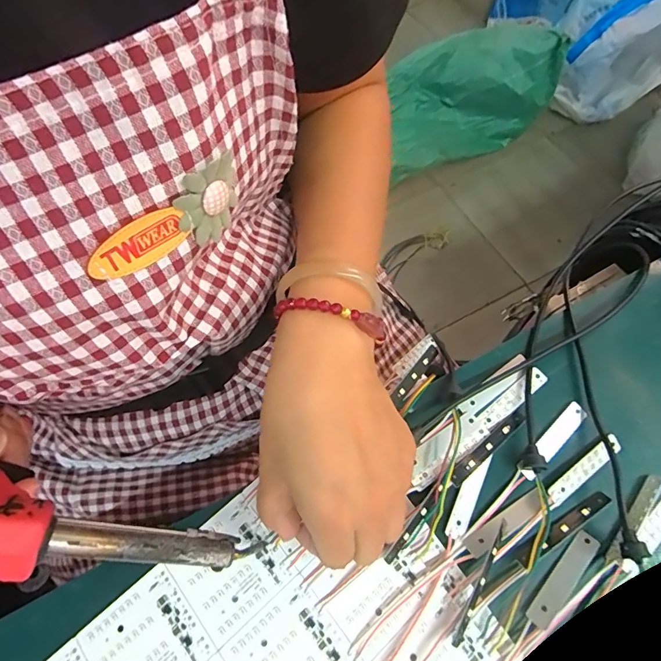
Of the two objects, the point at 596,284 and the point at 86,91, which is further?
the point at 596,284

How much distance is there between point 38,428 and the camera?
0.34 metres

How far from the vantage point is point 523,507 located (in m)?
0.28

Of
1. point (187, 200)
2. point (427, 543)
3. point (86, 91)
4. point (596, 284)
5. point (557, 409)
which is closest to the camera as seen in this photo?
point (86, 91)

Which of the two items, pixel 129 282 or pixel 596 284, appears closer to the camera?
pixel 129 282

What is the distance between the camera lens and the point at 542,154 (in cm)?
127.3

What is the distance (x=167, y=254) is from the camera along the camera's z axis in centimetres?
18.2

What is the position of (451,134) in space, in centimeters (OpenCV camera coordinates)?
(35.4, -57.6, 126.3)

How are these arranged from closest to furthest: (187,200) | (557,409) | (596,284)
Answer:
(187,200), (557,409), (596,284)

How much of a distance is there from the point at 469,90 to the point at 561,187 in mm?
380

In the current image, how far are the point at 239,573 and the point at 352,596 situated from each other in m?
0.07

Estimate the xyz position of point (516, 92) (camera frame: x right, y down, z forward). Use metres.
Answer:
(0.484, -0.620, 1.118)

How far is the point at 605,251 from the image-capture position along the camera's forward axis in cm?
38.8

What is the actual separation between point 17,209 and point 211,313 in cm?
9.7

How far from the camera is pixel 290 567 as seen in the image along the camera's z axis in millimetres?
248

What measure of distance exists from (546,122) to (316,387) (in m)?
1.42

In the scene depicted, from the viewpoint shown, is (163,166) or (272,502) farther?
(272,502)

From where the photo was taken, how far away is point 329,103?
29.2 centimetres

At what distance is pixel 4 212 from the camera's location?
150mm

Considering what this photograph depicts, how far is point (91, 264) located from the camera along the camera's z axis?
0.16m

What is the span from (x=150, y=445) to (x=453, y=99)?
124.8cm

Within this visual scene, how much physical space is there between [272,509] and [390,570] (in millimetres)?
78

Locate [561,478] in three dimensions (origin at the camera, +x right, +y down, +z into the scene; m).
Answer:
(0.141, 0.090, 0.262)
